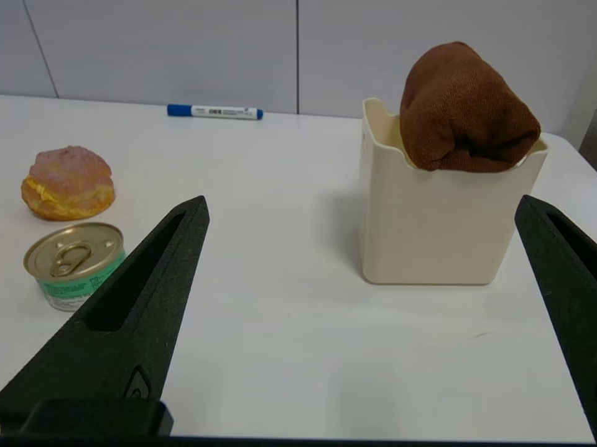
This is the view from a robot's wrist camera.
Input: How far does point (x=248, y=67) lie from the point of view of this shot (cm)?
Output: 61 cm
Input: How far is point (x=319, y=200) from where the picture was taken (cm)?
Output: 43 cm
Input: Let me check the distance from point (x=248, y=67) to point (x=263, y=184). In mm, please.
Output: 245 mm
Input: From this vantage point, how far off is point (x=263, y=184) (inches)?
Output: 18 in
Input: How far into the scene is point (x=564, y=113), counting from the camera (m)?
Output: 0.57 m
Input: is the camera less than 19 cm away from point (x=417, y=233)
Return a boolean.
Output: false
